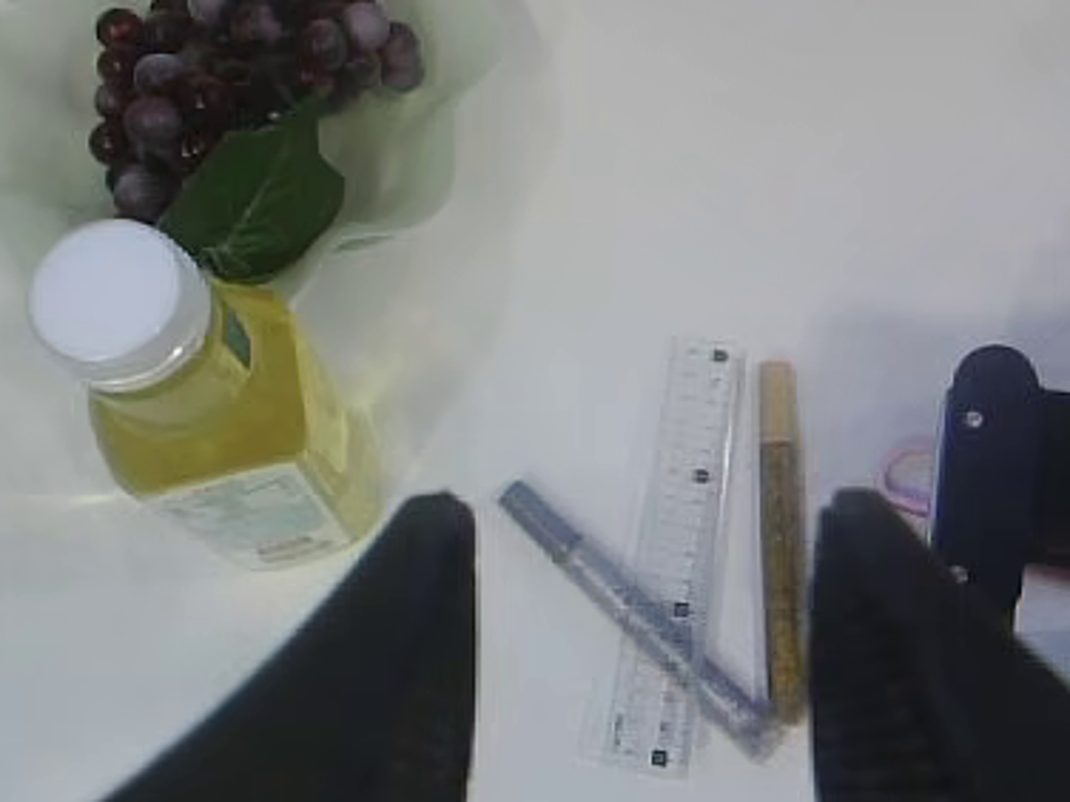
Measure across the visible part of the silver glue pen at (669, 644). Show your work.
Actual size ≈ 12.9 cm
Opposite edges: (511, 487), (773, 748)
Apparent size = √((773 − 511)² + (748 − 487)²) = 370 px
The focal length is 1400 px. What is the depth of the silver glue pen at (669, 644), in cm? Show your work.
Depth = focal length × actual size / apparent size = 1400 × 12.9 / 370 = 48.8 cm
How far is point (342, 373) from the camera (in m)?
0.548
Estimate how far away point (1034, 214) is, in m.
0.564
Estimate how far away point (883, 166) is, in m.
0.576
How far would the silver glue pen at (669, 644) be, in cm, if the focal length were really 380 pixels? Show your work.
Depth = focal length × actual size / apparent size = 380 × 12.9 / 370 = 13.2 cm
